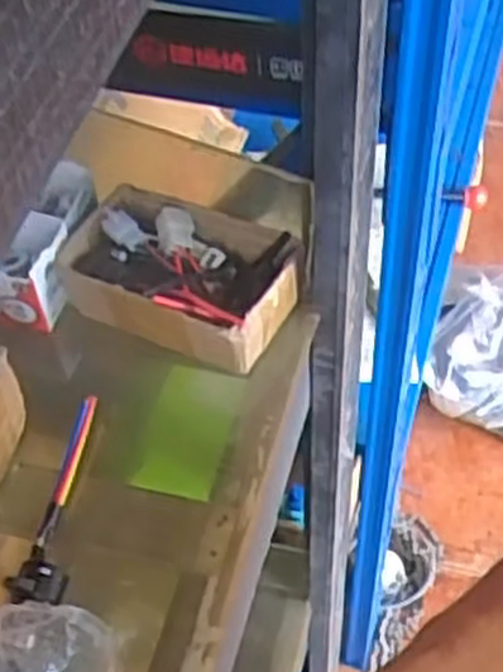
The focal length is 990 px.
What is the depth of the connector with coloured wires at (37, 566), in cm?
53.6
